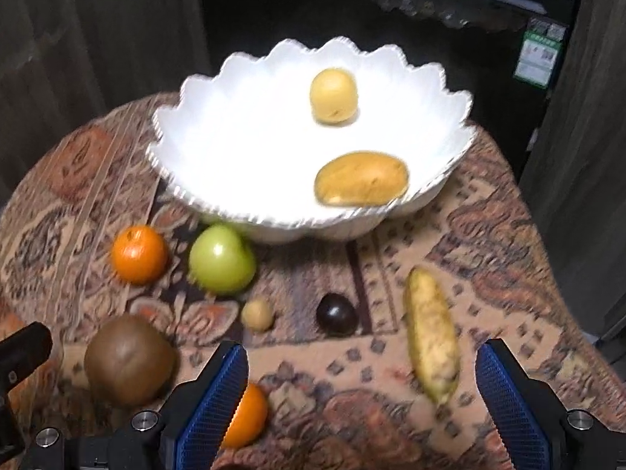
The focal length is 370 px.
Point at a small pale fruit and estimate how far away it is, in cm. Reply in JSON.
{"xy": [258, 315], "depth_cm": 23.3}
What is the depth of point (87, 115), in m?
0.474
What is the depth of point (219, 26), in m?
0.552
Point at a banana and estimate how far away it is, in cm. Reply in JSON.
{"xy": [430, 332], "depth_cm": 21.9}
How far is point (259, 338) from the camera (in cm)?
24.0
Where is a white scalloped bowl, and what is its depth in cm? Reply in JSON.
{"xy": [210, 143], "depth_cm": 33.2}
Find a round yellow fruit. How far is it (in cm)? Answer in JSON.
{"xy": [334, 94], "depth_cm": 35.2}
